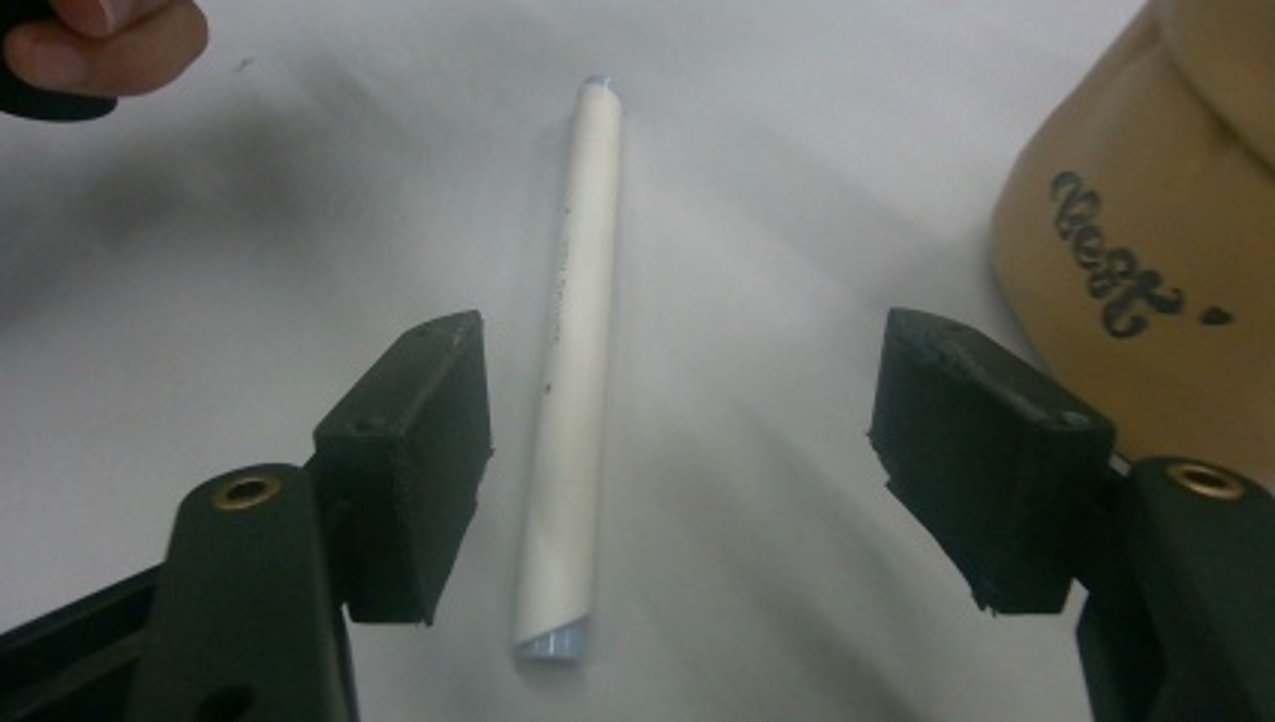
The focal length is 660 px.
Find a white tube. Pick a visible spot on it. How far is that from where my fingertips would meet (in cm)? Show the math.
Where the fingertips would meet: at (688, 398), depth ≈ 11.2 cm
White tube: at (578, 362), depth ≈ 13.0 cm
Ahead = object depth - fingertip depth = 13.0 - 11.2 = 1.8 cm
Right of the fingertips ≈ -2.0 cm
Down from the fingertips ≈ -0.6 cm
Distance = √(ahead² + right² + down²) = √(1.8² + (-2.0)² + (-0.6)²) = 2.8 cm
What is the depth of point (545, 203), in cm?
16.7
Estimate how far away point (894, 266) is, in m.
0.15
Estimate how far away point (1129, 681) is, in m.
0.06
